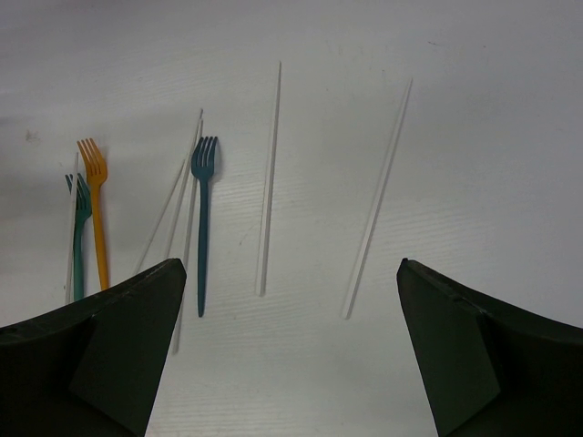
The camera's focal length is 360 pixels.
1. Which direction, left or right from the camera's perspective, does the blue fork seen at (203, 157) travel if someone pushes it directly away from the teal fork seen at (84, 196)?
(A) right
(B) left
(A) right
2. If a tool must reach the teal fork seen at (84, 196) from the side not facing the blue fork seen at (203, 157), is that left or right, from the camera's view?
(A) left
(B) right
(A) left
